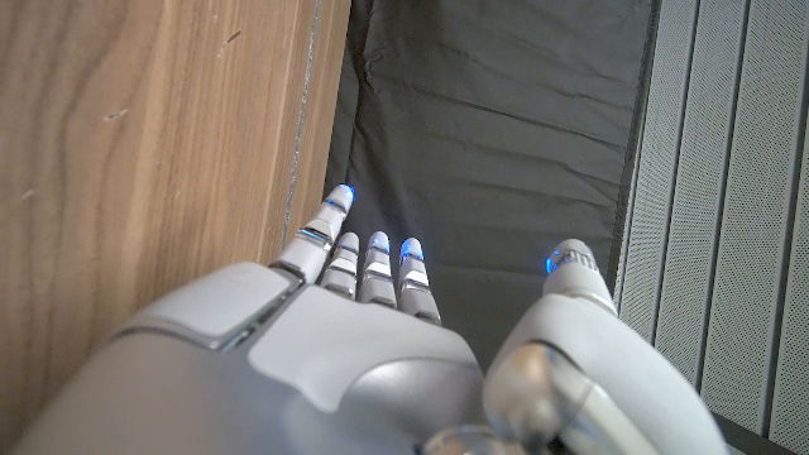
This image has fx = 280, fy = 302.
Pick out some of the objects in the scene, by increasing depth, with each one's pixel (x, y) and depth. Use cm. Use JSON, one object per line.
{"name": "black fabric sheet", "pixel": [491, 134], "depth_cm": 71.2}
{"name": "grey perforated panel", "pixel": [684, 296], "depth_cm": 121.8}
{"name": "grey perforated panel", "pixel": [668, 86], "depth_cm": 136.1}

